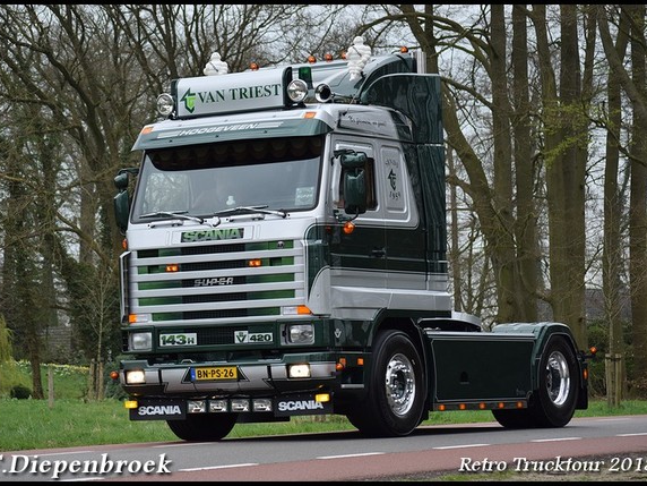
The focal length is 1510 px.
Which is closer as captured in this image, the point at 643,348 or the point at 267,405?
the point at 267,405

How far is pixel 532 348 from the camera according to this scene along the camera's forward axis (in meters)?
19.5

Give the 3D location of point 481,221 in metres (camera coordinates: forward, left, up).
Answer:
(33.47, -3.49, 0.48)

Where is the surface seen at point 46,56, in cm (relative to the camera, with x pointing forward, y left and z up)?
(3715, 682, 460)

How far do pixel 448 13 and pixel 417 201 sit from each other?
17.2 meters

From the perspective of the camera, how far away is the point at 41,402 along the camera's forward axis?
120 ft

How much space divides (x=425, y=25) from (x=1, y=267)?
22.2 metres

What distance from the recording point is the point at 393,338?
55.5 feet

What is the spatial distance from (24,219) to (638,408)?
20.7 m

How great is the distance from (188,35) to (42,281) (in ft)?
53.3

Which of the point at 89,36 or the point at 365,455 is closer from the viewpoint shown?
the point at 365,455

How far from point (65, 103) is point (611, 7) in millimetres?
16384

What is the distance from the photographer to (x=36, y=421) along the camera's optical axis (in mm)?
26827

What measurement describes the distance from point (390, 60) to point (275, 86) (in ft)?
6.07

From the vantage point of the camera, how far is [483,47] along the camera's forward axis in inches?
1304

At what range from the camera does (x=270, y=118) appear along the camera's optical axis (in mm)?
16542

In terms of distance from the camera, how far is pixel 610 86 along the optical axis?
1278 inches

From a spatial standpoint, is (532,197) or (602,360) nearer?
(532,197)

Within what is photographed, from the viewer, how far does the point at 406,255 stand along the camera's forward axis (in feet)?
56.8

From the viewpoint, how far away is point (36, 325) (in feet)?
168

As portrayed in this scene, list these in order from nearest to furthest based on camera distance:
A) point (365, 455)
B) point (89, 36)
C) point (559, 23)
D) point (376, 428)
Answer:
point (365, 455)
point (376, 428)
point (559, 23)
point (89, 36)

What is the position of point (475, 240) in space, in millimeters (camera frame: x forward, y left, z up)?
(42700, -4297, 64)

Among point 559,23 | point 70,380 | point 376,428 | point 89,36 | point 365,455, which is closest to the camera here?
point 365,455
